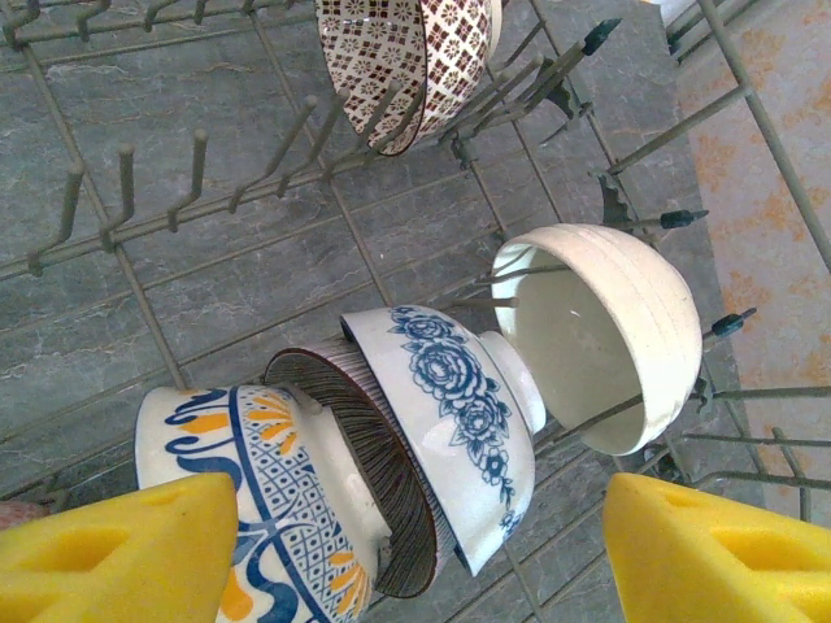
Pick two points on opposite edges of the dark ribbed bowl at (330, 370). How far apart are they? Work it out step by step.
Physical size ≈ 9.9 cm
Opposite edges: (302, 347), (429, 584)
Size in pixels = √((429 − 302)² + (584 − 347)²) = 269 px
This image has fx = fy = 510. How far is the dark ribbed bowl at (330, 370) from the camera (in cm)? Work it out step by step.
Distance from the camera = focal length × physical size ÷ size in pixels = 510 × 9.9 ÷ 269 = 18.8 cm
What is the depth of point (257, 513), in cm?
14.5
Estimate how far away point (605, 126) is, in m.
0.414
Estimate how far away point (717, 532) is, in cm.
6.9
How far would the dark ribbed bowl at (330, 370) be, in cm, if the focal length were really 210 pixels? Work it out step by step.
Distance from the camera = focal length × physical size ÷ size in pixels = 210 × 9.9 ÷ 269 = 7.7 cm
